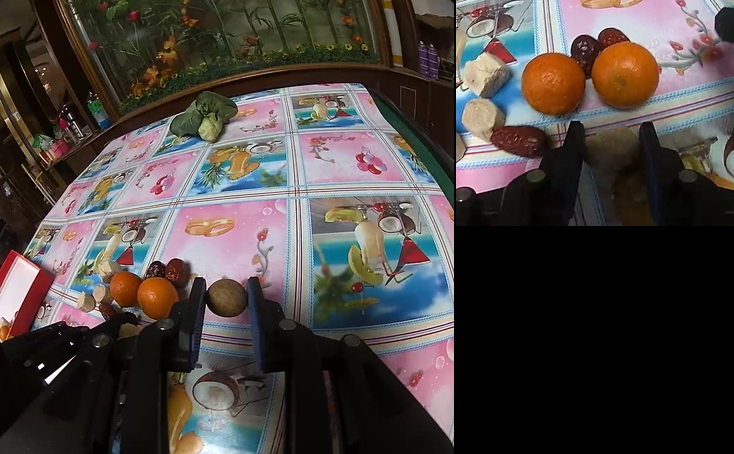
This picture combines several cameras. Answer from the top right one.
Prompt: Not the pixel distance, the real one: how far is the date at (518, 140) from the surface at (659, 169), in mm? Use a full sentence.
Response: The surface at (659, 169) lies at a distance from the date at (518, 140) of about 68 millimetres.

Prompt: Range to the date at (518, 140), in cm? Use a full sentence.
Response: The distance from the camera to the date at (518, 140) is 11.9 centimetres.

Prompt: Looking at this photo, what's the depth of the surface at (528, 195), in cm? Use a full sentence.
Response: Seen from the camera, the surface at (528, 195) lies at a depth of 7.4 centimetres.

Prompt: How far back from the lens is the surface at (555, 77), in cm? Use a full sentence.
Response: The surface at (555, 77) is at a depth of 11.5 centimetres.

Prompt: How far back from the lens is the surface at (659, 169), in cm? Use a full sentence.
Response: The surface at (659, 169) has a depth from the camera of 8.6 centimetres.

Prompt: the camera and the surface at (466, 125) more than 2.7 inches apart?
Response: yes

